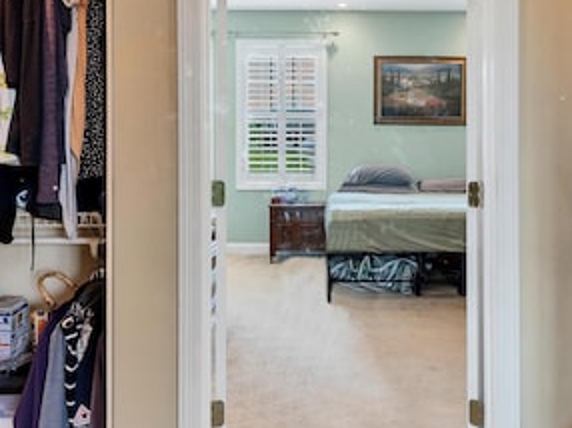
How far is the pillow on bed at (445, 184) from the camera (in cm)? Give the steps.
Opposite edges: (418, 186), (466, 186)
True size ≈ 26.2 cm
Size in the image = 466 - 418 = 48 px
Focal length ≈ 590 px
Distance from the camera = focal length * true size / size in the image = 590 * 26.2 / 48 = 322.0 cm
